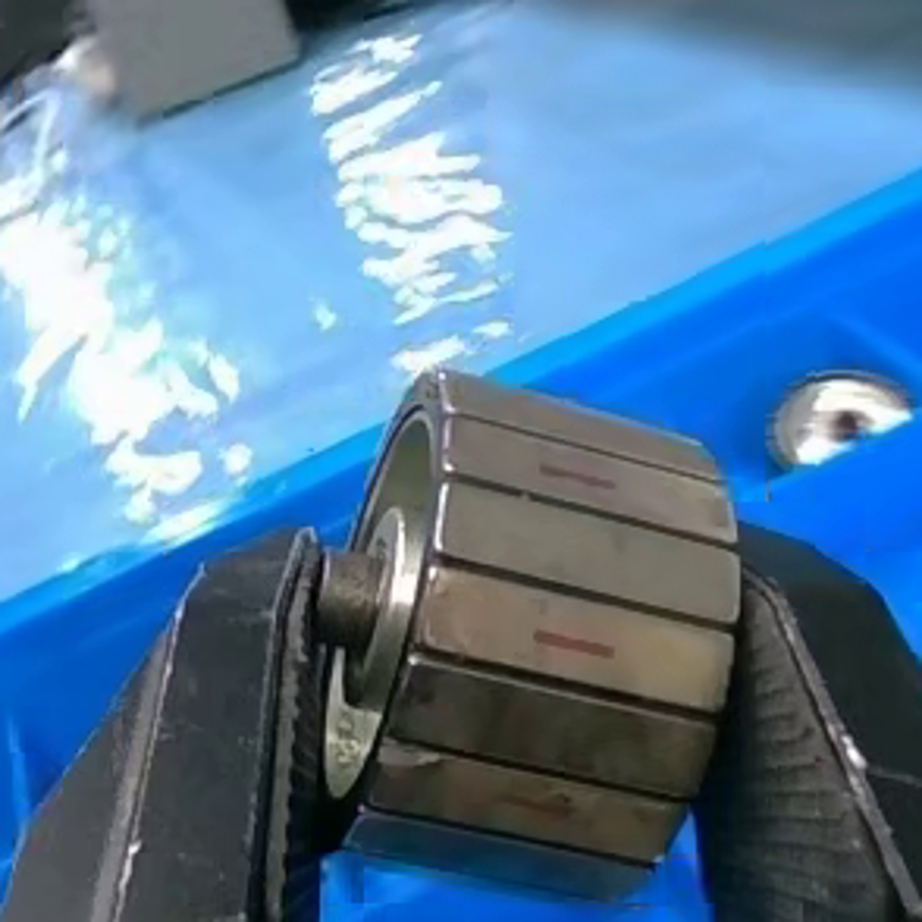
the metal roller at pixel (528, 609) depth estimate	7.8 centimetres
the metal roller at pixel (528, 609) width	2.7 centimetres
